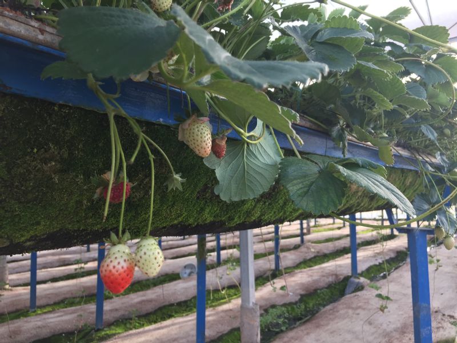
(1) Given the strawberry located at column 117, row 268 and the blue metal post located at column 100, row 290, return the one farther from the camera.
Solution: The blue metal post is deeper.
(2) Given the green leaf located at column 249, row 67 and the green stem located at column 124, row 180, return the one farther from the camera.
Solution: The green stem is deeper.
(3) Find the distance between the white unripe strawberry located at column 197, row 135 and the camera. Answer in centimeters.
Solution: Roughly 47.3 centimeters.
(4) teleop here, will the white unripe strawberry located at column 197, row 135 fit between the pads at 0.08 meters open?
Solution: yes
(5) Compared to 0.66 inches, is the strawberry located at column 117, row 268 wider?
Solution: yes
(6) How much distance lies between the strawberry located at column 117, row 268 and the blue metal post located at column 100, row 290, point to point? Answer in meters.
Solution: The distance is about 2.606 meters.
